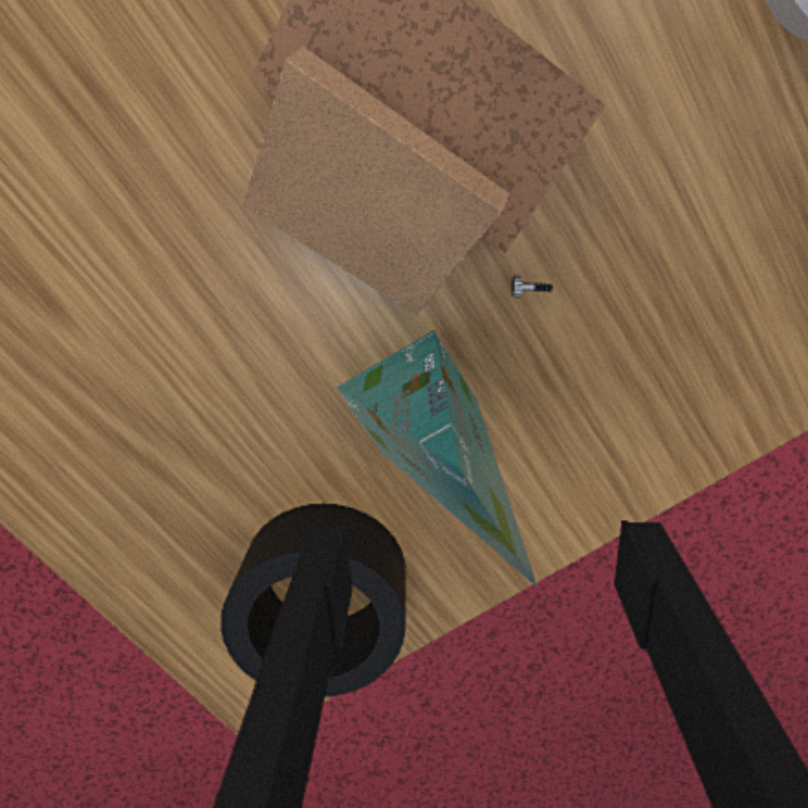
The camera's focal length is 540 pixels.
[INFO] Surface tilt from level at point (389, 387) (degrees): 90
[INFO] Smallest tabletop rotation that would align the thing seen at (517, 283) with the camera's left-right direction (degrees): 2
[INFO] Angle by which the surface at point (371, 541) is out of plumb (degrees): 0
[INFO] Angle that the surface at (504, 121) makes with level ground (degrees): 0
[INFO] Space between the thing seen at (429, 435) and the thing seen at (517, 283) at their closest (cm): 4.7
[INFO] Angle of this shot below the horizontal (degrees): 68
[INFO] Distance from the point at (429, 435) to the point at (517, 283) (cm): 13.4
